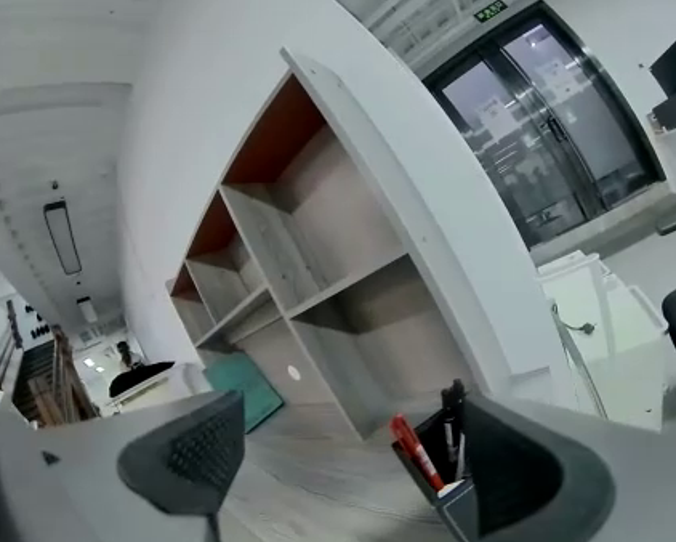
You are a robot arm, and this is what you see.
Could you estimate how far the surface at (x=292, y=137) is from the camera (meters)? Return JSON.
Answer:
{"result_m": 0.39}
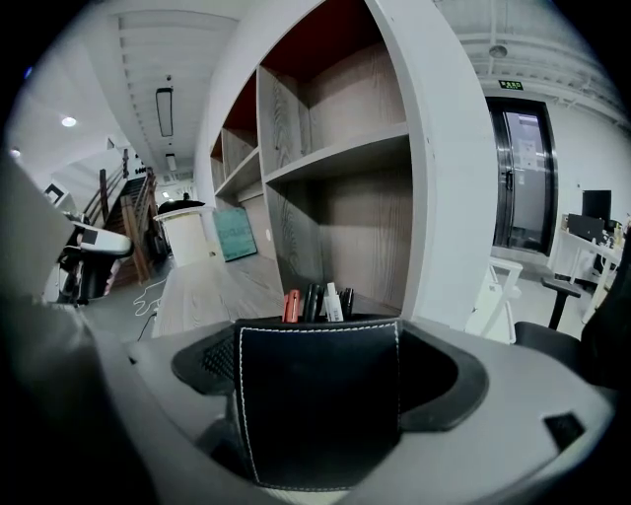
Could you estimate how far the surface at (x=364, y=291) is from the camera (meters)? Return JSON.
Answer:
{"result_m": 0.32}
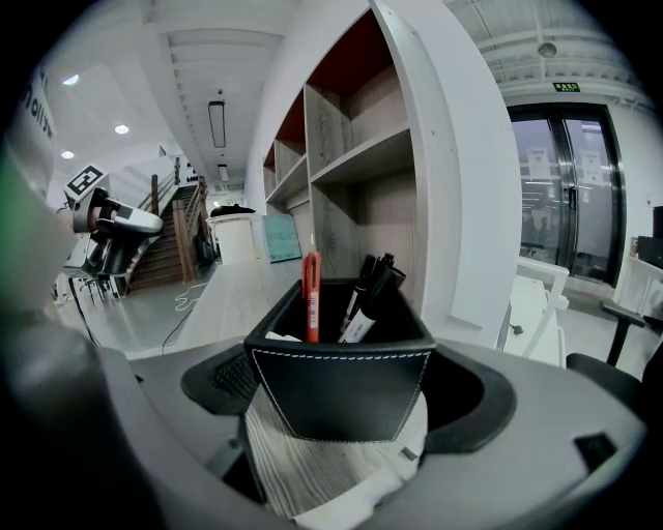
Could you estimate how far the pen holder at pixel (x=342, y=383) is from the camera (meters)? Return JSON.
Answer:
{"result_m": 0.08}
